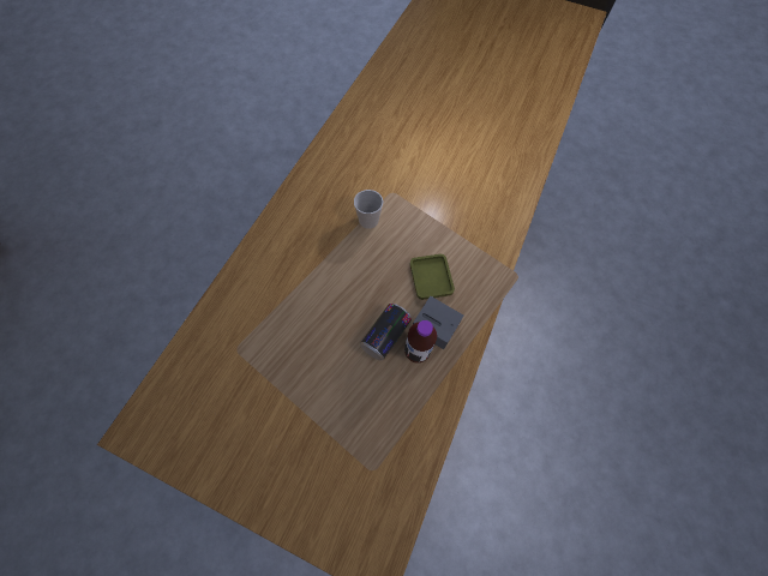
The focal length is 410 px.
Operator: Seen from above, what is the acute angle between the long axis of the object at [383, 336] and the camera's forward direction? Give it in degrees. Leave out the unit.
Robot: 32
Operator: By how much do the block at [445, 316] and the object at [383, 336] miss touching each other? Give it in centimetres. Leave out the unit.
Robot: 0.9
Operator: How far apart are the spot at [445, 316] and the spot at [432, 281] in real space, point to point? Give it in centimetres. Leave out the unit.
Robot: 12.6
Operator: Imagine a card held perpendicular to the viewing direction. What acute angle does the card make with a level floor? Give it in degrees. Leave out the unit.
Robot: 25
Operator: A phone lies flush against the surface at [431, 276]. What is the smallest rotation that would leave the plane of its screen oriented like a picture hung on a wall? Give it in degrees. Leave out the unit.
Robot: 90
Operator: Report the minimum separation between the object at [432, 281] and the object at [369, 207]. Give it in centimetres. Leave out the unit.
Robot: 13.8
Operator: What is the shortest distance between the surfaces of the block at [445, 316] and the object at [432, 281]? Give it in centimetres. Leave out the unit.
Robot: 1.5
